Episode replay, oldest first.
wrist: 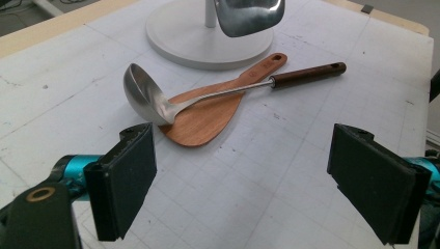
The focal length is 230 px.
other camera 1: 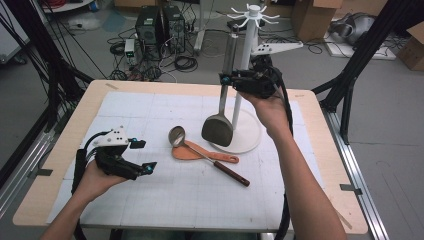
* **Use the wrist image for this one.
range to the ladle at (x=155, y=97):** 246 mm
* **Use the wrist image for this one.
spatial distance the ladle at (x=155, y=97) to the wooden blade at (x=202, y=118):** 55 mm
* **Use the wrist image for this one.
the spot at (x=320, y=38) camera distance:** 397 mm
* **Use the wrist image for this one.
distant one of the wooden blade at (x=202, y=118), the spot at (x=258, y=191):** the wooden blade at (x=202, y=118)
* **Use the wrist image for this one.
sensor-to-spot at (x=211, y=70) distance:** 315 mm
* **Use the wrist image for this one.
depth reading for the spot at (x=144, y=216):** 190 mm
